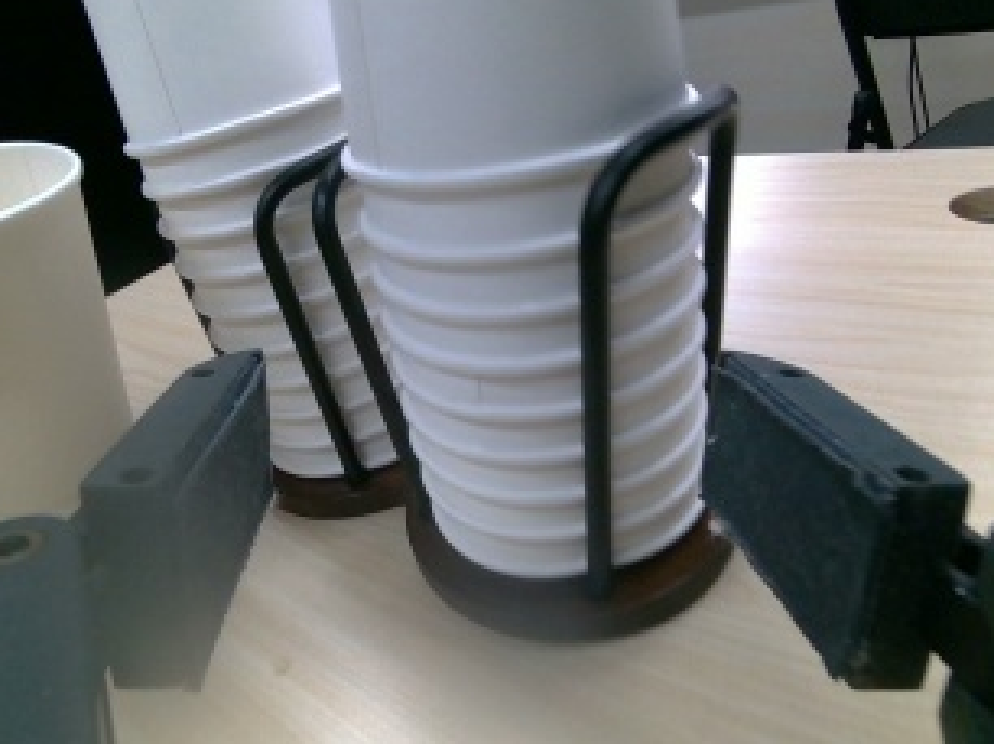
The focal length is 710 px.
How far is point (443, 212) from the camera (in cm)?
15.1
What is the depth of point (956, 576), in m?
0.064
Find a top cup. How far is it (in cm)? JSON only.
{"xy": [511, 60], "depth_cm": 13.4}
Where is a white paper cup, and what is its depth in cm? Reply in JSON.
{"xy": [11, 397], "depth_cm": 20.8}
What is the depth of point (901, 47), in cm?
126.1
